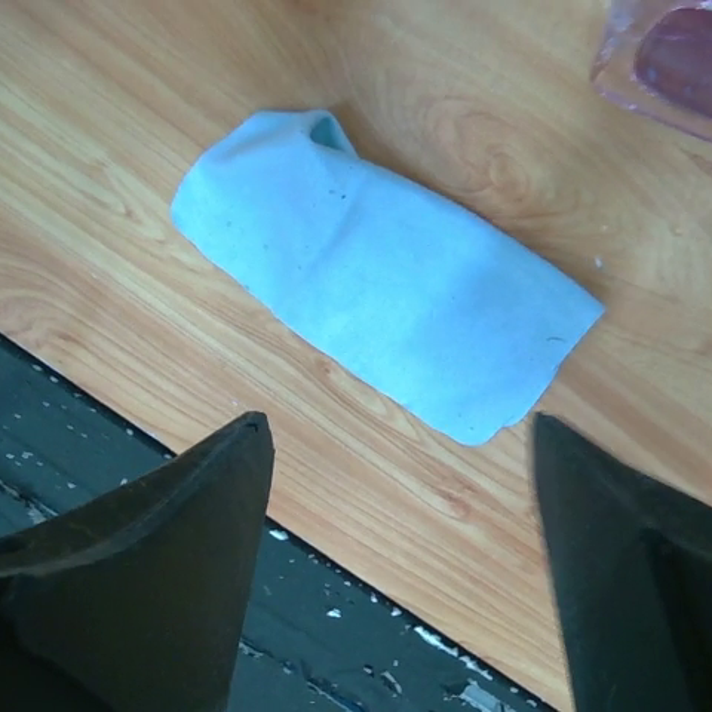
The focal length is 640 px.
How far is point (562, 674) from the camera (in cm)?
26.2
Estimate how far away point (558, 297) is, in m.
0.199
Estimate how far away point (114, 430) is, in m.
0.262
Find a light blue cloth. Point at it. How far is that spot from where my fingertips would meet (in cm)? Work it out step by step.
Where the fingertips would meet: pixel (377, 429), depth ≈ 14.9 cm
Light blue cloth: pixel (407, 288), depth ≈ 20.9 cm
Forward = object depth − fingertip depth = 20.9 − 14.9 = 6.0 cm
Right of the fingertips ≈ 0.7 cm
Down from the fingertips ≈ -3.9 cm
Distance = √(forward² + right² + down²) = √(6.0² + 0.7² + (-3.9)²) = 7.2 cm
